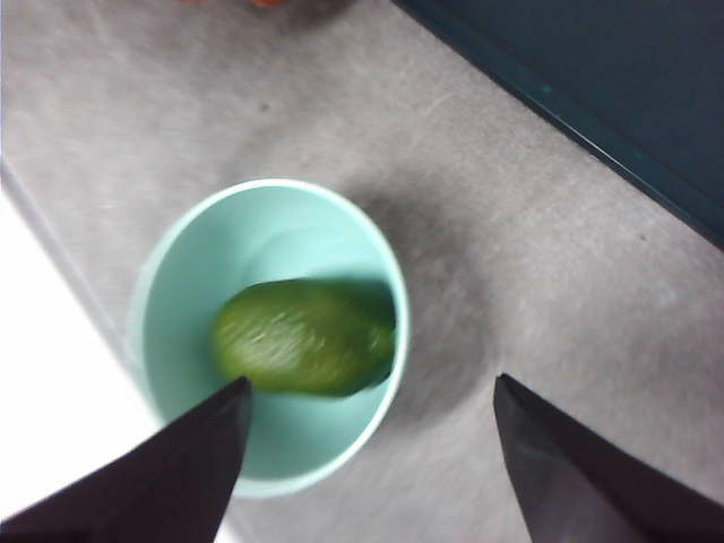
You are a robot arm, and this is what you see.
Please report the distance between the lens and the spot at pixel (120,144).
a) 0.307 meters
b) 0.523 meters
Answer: a
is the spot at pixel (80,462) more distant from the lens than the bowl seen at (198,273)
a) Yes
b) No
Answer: a
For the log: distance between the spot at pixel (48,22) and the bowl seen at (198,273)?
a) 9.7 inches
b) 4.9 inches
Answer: a
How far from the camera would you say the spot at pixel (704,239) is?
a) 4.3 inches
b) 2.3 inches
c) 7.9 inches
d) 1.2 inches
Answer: c
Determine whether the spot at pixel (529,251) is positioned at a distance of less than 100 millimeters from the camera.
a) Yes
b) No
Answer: b
